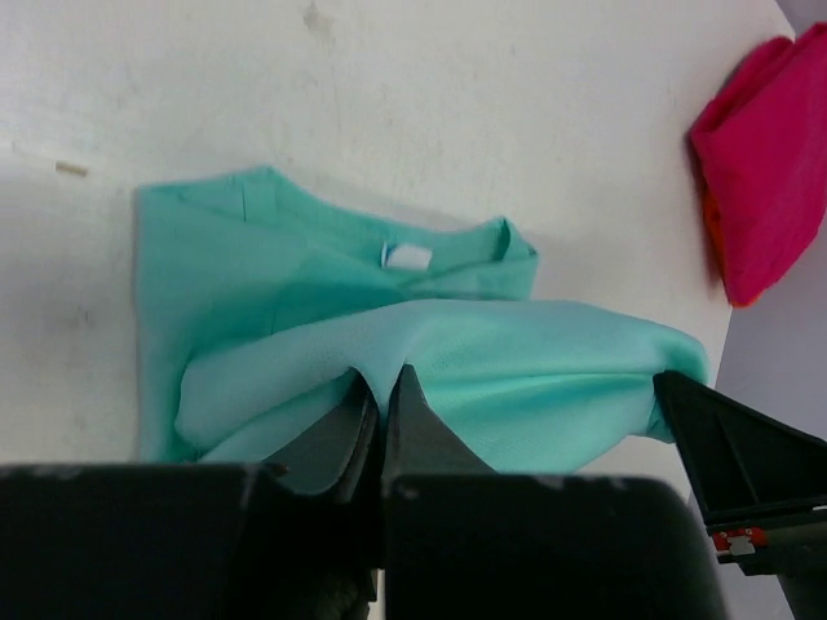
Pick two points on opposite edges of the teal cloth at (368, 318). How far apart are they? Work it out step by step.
Real span ~ 25.4 cm
Edge pixels: (138, 312), (666, 327)
Apparent span = sqrt((666 - 138)**2 + (327 - 312)**2) = 528 px
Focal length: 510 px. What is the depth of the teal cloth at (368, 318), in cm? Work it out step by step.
Depth = focal length * real span / apparent span = 510 * 25.4 / 528 = 24.5 cm
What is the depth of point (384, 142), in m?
0.277
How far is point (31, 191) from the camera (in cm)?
18.6
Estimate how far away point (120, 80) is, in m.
0.197
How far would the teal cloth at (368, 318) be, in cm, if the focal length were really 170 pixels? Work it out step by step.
Depth = focal length * real span / apparent span = 170 * 25.4 / 528 = 8.2 cm
